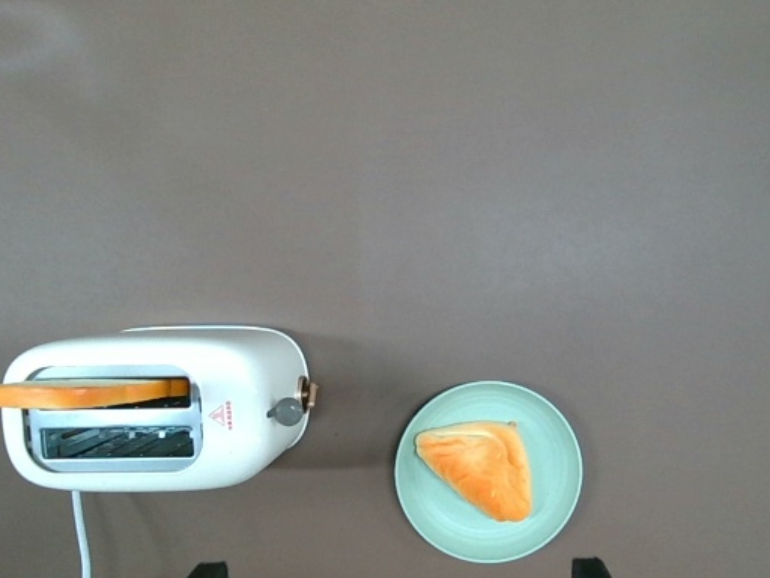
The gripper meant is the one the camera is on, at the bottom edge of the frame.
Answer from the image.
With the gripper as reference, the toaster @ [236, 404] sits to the left.
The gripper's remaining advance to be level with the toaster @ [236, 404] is 31.7 cm.
